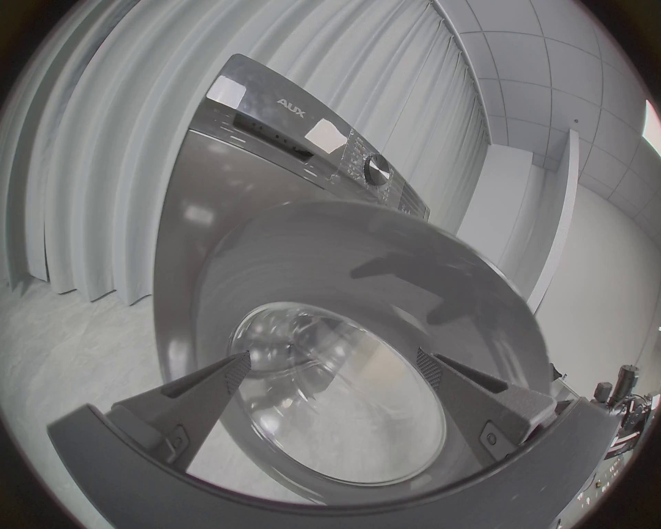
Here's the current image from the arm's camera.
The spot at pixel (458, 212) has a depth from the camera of 1931 millimetres.
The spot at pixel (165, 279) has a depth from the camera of 204 millimetres.
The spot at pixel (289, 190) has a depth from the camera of 251 millimetres.
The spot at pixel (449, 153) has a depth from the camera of 1310 millimetres.
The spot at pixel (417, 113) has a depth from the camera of 924 millimetres.
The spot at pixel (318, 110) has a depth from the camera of 214 millimetres.
